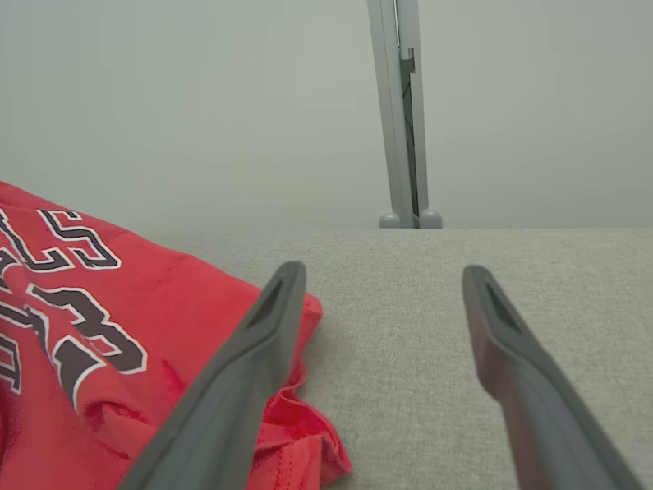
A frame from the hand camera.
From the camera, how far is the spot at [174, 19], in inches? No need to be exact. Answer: About 25 in.
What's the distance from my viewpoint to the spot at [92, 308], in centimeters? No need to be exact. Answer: That's 25 cm.
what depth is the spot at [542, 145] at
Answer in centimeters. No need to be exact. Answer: The spot at [542, 145] sits about 55 cm away.
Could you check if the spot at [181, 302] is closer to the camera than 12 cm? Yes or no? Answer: No
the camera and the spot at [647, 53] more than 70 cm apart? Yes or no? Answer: No
